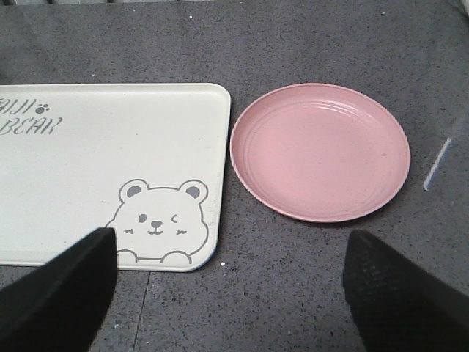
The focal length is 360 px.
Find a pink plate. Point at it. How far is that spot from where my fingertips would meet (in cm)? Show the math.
Where the fingertips would meet: pixel (234, 255), depth ≈ 12.0 cm
Pink plate: pixel (318, 150), depth ≈ 44.0 cm
Forward = object depth - fingertip depth = 44.0 - 12.0 = 32.0 cm
Right of the fingertips ≈ 10.2 cm
Down from the fingertips ≈ -4.7 cm
Straight-line distance = sqrt(forward^2 + right^2 + down^2) = sqrt(32.0^2 + 10.2^2 + (-4.7)^2) = 33.9 cm
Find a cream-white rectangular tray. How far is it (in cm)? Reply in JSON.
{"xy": [126, 158], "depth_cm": 45.6}
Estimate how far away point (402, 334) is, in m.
0.086
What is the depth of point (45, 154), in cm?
47.0
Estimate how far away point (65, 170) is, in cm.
45.3
